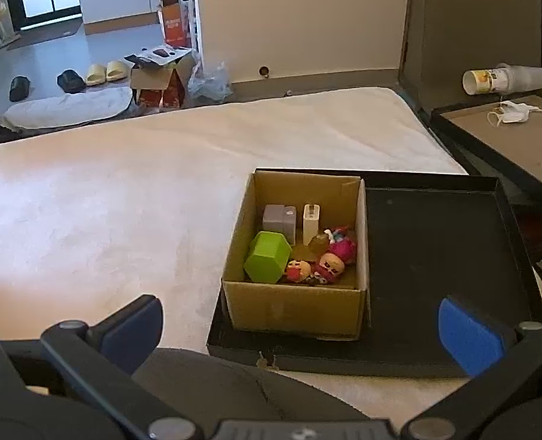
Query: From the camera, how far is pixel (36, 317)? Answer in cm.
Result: 49.5 centimetres.
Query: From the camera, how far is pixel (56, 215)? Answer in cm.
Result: 64.3 centimetres.
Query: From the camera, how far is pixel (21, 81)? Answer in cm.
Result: 187.6 centimetres.
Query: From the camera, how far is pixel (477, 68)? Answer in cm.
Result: 91.8 centimetres.
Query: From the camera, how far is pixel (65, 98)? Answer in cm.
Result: 179.8 centimetres.
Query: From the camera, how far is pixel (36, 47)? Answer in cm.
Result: 238.7 centimetres.
